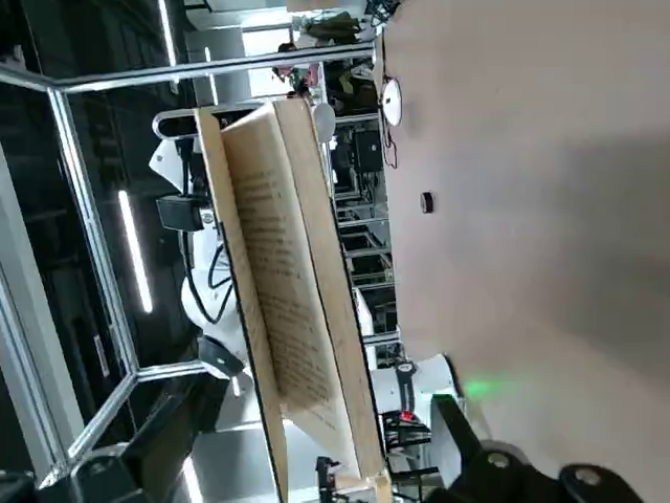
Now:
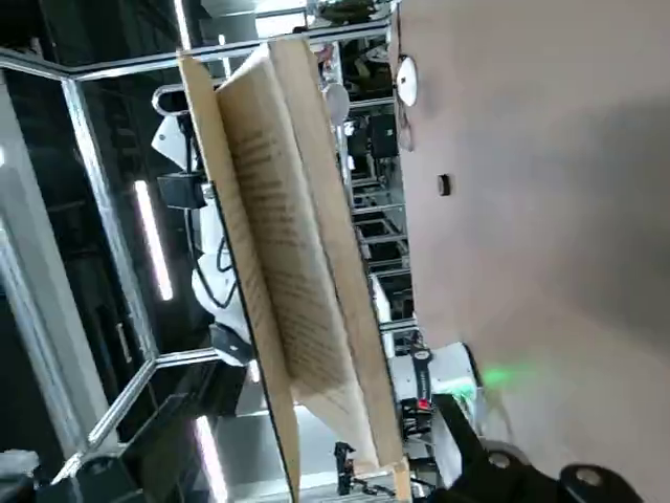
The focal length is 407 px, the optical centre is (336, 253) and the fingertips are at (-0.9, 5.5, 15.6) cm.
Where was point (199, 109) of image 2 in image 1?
[210, 152]
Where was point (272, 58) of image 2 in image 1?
[277, 115]
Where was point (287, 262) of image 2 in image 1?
[282, 289]
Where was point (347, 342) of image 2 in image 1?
[335, 362]
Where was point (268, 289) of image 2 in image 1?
[262, 313]
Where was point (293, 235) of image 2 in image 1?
[289, 265]
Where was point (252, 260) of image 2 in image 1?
[251, 288]
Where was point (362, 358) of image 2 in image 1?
[348, 377]
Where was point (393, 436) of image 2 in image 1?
[374, 450]
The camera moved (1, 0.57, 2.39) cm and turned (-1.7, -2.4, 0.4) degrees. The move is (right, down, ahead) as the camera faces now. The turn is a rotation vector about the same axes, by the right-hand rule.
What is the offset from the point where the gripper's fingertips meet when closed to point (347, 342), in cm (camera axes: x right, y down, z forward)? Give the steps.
Same point in image 1: (335, 362)
Lens distortion: small
With the camera's turn undone = (335, 362) rotated by (1.7, 2.4, -0.4) degrees = (353, 349)
Disparity in y = 349 - 342 = 7 px, too small to triangulate
Estimated depth ≈ 20.6 cm
Right of the camera = (x - centre x) * depth / focal length = (347 - 336) * 20.6 / 407 = 0.6 cm
Down from the camera = (y - centre y) * depth / focal length = (342 - 253) * 20.6 / 407 = 4.5 cm
Offset = (right, down, depth) - fingertips = (0.6, 4.5, 20.6) - (-0.9, 5.5, 15.6) = (1.5, -1.0, 5.0) cm
If I closed now, would that point be between the fingertips? no
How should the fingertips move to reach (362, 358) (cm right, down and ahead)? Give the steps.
Same point in image 1: (348, 377)
Lens distortion: small
With the camera's turn undone = (348, 377) rotated by (1.7, 2.4, -0.4) degrees = (366, 364)
Disparity in y = 364 - 358 = 6 px, too small to triangulate
Estimated depth ≈ 20.8 cm
Right of the camera = (x - centre x) * depth / focal length = (362 - 336) * 20.8 / 407 = 1.3 cm
Down from the camera = (y - centre y) * depth / focal length = (358 - 253) * 20.8 / 407 = 5.4 cm
Offset = (right, down, depth) - fingertips = (1.3, 5.4, 20.8) - (-0.9, 5.5, 15.6) = (2.2, -0.1, 5.2) cm
If I closed now, would that point be between the fingertips? no
